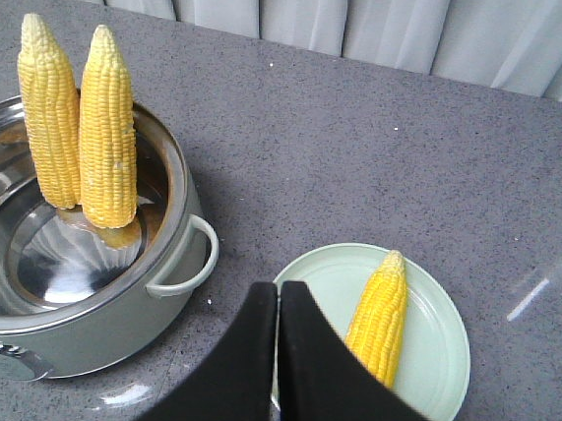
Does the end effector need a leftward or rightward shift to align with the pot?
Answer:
left
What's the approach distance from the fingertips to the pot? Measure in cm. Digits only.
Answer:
20.8
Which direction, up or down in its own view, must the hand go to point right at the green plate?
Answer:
down
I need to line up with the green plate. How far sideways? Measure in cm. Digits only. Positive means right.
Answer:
+14.3
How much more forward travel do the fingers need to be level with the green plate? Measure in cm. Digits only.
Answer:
25.1
